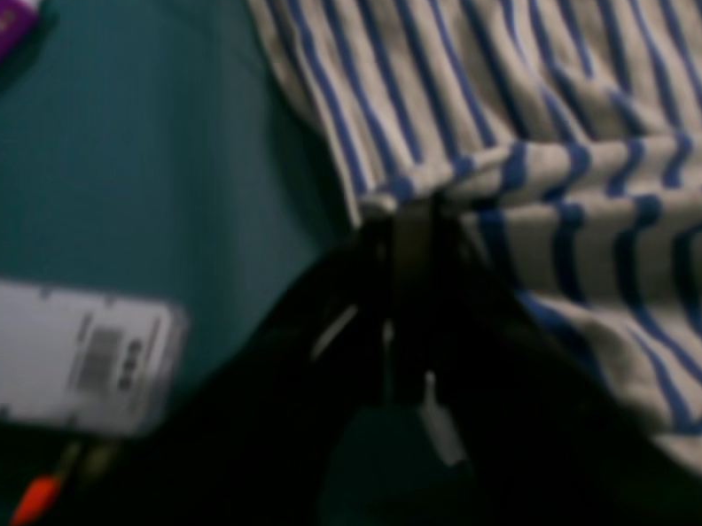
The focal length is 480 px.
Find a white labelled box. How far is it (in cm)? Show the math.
Position in the image: (7, 349)
Edge pixels: (4, 421), (23, 283)
Span in the image = √((23 − 4)² + (421 − 283)²) = 139 px
Physical span ≈ 5.0 cm
Distance from the camera = focal length × physical span ÷ span in the image = 480 × 5.0 ÷ 139 = 17.3 cm
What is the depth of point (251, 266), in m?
0.204
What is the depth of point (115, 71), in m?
0.223
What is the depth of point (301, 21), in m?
0.226
